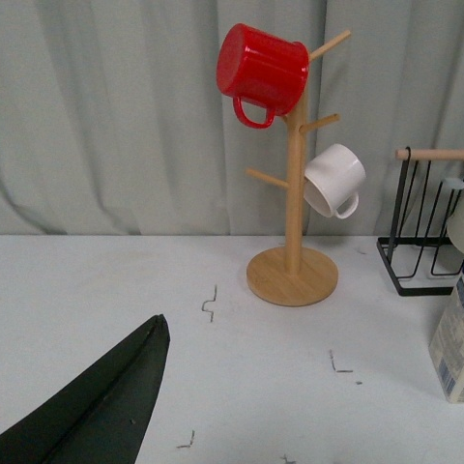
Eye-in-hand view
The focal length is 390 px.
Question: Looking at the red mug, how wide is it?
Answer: 8 cm

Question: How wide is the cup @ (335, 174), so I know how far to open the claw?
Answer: 9 cm

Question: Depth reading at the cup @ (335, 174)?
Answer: 46 cm

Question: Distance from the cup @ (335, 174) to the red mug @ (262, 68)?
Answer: 16 cm

